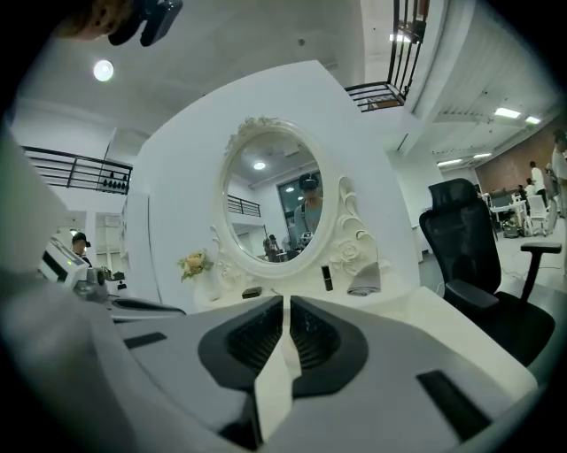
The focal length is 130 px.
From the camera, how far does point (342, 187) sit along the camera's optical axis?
15.12 inches

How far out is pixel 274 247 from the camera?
525 millimetres

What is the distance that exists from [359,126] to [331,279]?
21.84 inches

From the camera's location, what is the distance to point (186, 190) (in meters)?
0.733

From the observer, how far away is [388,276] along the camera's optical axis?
12.01 inches

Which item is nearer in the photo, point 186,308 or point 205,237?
point 205,237

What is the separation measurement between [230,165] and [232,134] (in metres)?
0.159

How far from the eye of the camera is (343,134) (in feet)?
1.343

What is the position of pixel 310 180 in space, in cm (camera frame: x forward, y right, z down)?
(47.5, 9.4, -17.6)

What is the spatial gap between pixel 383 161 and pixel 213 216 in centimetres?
73.5

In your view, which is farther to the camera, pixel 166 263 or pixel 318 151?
pixel 166 263

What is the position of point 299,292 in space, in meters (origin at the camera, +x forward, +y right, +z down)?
(0.414, 0.049, 0.212)

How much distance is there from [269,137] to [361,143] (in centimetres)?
37.7

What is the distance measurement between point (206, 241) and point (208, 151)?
1.706 feet

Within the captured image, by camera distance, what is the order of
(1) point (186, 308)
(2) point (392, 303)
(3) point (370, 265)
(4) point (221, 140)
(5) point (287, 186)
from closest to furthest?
(2) point (392, 303), (3) point (370, 265), (5) point (287, 186), (4) point (221, 140), (1) point (186, 308)

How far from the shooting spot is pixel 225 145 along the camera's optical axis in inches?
23.76

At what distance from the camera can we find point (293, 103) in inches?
18.90

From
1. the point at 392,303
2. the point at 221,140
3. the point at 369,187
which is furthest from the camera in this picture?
the point at 221,140

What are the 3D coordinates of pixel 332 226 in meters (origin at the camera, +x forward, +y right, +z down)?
(0.390, 0.143, -0.004)

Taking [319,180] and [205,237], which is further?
[205,237]

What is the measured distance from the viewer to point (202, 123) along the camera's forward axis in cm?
74.4

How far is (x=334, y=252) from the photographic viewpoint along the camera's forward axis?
1.284 ft

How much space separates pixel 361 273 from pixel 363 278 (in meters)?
0.017
